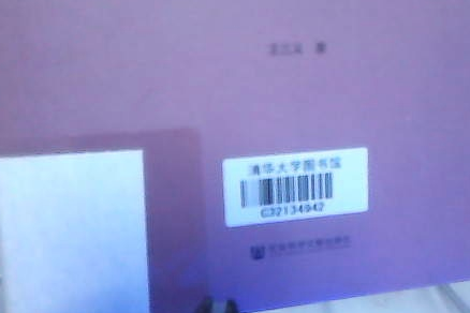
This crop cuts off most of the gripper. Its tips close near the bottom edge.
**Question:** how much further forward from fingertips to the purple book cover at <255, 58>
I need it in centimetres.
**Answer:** 5.2cm

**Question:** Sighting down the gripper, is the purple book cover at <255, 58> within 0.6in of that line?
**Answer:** no

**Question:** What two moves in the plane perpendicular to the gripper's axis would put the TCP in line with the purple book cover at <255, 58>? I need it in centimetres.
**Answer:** right 0.6cm, up 3.1cm

